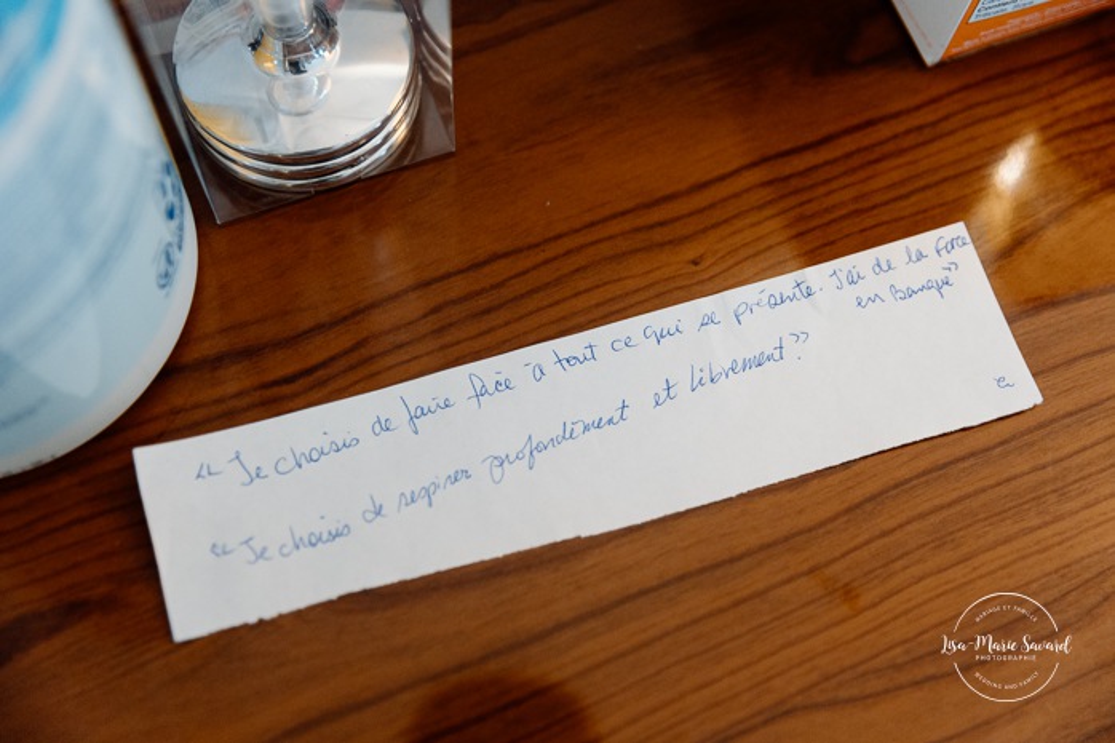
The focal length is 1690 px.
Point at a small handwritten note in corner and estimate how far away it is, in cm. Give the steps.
Location: (582, 435)
Opposite edges: (154, 544), (1003, 320)
Apparent size = √((1003 − 154)² + (544 − 320)²) = 878 px
Actual size ≈ 20.5 cm
Depth = focal length × actual size / apparent size = 1690 × 20.5 / 878 = 39.5 cm
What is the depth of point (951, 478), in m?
0.39
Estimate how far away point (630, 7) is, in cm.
43.2
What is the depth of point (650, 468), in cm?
39.2
